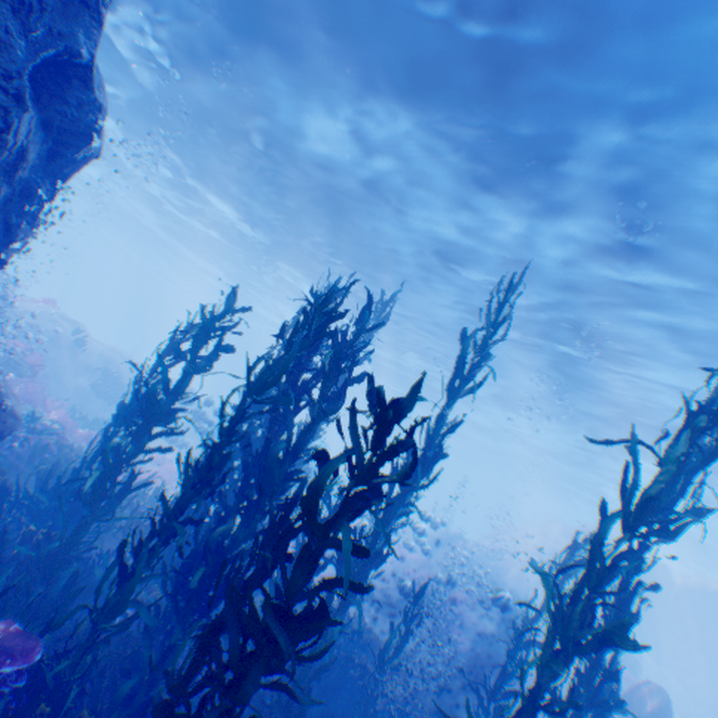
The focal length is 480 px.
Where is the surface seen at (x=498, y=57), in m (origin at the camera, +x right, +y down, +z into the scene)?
(2.69, -5.86, 9.05)

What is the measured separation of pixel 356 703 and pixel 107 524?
582 centimetres

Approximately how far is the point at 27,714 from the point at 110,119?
83.6 ft

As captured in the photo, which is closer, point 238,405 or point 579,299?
point 238,405

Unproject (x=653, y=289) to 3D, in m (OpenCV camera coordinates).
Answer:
(7.97, -1.93, 13.10)

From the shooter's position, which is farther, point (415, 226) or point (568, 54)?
point (415, 226)

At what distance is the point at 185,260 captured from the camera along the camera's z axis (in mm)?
48238

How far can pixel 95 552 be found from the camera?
893 centimetres

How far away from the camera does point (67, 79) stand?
21.7 ft

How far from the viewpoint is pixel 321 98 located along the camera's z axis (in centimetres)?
1296

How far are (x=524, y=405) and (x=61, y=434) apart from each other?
2516 centimetres

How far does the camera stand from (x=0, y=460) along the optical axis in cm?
1086

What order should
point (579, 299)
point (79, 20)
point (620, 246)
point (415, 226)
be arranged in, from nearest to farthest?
point (79, 20) → point (620, 246) → point (579, 299) → point (415, 226)

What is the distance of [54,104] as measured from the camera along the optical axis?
6654 millimetres

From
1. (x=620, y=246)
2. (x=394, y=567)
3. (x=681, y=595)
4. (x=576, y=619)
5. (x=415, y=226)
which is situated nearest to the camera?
(x=576, y=619)

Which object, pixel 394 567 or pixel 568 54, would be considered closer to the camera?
pixel 568 54

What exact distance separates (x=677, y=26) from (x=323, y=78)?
7.99 m

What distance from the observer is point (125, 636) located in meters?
6.75

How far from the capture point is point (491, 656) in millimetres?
22011

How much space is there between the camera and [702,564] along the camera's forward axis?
46865mm

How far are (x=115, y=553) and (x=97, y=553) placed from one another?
0.31 meters

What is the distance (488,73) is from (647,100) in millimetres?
2978

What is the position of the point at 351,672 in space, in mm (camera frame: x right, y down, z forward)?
(-172, 6536, 10242)
